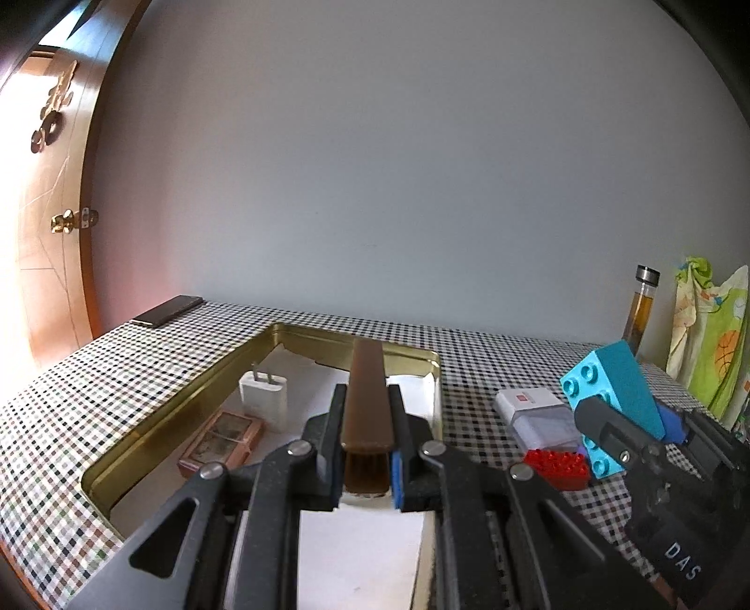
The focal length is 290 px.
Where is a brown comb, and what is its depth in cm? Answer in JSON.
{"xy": [368, 399], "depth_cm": 10.3}
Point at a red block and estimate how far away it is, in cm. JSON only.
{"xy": [557, 467], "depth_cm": 17.5}
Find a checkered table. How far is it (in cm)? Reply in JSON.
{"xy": [141, 346], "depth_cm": 32.3}
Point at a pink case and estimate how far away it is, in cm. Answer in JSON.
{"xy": [220, 440], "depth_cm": 17.8}
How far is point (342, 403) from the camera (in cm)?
10.3
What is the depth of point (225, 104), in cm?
42.7
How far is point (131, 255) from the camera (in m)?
0.552
